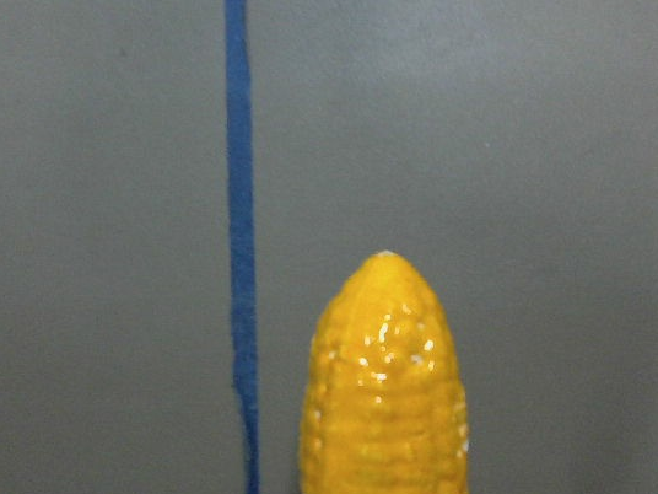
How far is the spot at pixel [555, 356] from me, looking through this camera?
216 millimetres.
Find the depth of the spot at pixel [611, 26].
219 millimetres.
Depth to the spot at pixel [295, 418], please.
218 millimetres.
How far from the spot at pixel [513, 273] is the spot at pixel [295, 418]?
100 millimetres.
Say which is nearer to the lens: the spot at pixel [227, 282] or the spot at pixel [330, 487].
The spot at pixel [330, 487].
